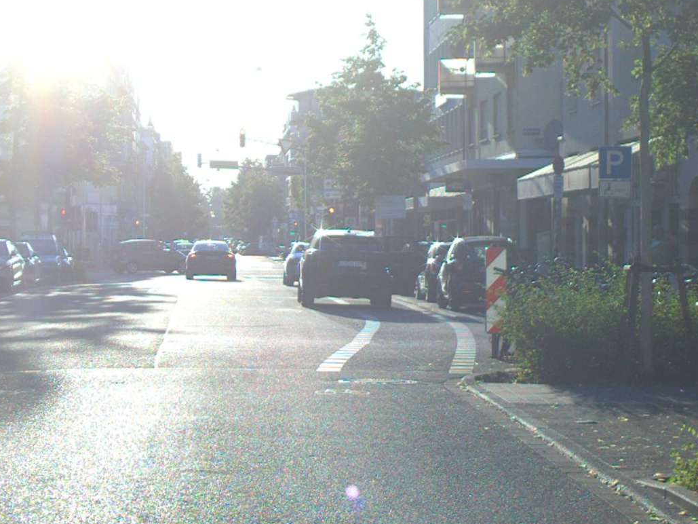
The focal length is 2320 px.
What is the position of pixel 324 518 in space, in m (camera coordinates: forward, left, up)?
(12.24, 0.13, -1.34)

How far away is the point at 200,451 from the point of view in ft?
51.0

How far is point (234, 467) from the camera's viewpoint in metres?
14.6

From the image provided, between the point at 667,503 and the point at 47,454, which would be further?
the point at 47,454

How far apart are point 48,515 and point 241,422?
18.8 feet

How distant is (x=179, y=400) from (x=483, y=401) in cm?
272

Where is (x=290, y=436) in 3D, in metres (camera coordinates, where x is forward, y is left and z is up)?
(16.76, 0.42, -1.25)

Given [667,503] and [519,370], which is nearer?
[667,503]

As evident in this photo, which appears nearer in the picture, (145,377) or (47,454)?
(47,454)

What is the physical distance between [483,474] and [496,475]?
102 mm

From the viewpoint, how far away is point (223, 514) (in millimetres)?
12311

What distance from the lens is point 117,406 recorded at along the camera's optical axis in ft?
63.5

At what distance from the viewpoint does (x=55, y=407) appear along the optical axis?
19447 millimetres

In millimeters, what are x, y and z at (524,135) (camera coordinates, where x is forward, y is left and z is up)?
(79439, -5974, 4281)

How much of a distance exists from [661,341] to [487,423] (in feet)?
17.6

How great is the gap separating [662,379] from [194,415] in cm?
623

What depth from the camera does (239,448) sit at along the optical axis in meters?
15.8

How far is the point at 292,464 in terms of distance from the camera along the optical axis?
14762 millimetres

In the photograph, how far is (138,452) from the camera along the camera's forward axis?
1546 centimetres

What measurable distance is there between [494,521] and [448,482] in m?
1.85

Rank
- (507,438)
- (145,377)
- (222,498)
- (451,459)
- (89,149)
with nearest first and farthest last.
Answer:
1. (222,498)
2. (451,459)
3. (507,438)
4. (145,377)
5. (89,149)

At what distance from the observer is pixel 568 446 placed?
16464 millimetres

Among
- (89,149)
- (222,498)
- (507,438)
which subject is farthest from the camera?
(89,149)
